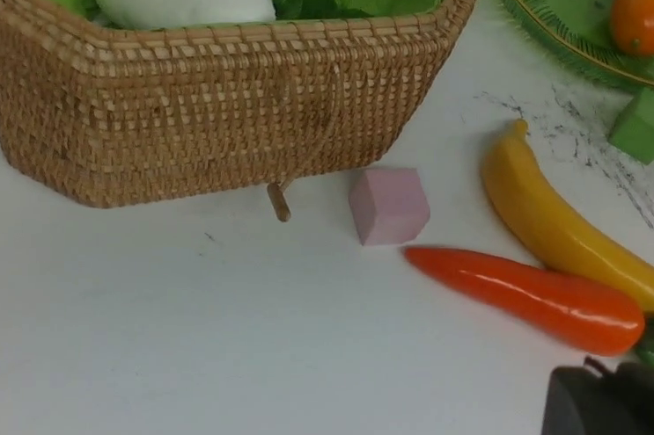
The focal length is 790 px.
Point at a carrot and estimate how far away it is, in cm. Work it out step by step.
Location: (573, 307)
Endpoints: (424, 247), (640, 337)
Size in pixels = √((640 - 424)² + (337 - 247)²) = 234 px
Physical size ≈ 13.5 cm
Distance = focal length · physical size / size in pixels = 790 · 13.5 / 234 = 45.6 cm
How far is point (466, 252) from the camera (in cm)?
49.0
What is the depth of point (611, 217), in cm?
57.8
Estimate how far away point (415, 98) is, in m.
0.47
